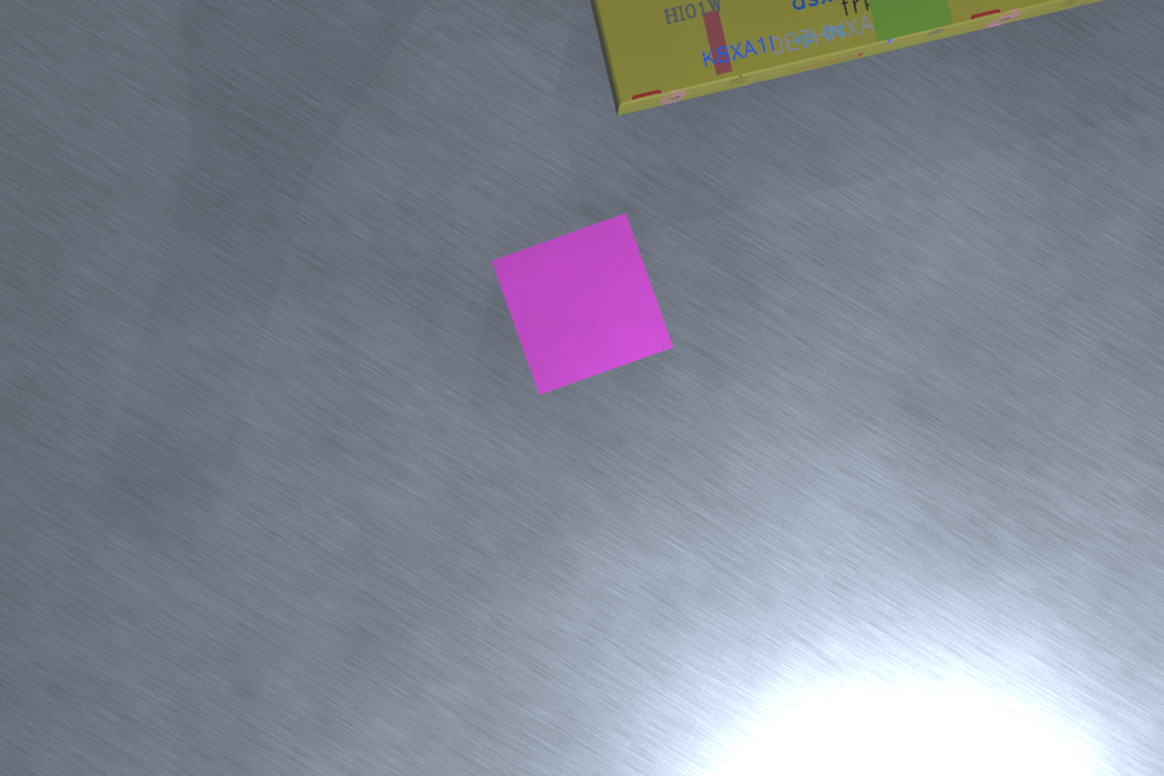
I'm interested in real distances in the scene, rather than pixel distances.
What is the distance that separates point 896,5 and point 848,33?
1.6 cm

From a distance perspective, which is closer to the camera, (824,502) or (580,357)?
(580,357)

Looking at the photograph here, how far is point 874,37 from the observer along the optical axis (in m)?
0.610

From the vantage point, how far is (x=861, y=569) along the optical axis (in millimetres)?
650

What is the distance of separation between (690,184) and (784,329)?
5.4cm

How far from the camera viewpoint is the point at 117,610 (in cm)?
65.1

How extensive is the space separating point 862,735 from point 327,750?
0.552 feet

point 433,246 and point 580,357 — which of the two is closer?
point 580,357

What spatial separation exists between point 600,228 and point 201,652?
0.186 metres

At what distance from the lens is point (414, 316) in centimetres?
64.7

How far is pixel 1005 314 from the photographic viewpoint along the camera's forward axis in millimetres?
647

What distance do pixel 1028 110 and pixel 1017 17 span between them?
3.0 centimetres

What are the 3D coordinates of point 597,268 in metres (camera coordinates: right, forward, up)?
(0.004, 0.605, 0.035)

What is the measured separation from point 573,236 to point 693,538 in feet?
0.356

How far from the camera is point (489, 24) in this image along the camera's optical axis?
2.110 ft

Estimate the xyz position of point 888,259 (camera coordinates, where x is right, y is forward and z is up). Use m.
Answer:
(0.096, 0.646, 0.040)

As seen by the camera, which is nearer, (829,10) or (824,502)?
(829,10)

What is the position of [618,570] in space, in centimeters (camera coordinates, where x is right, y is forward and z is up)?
(1.2, 65.0, -5.7)

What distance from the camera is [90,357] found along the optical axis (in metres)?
0.647

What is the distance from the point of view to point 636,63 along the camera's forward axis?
61.0cm

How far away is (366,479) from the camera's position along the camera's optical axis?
0.649 m
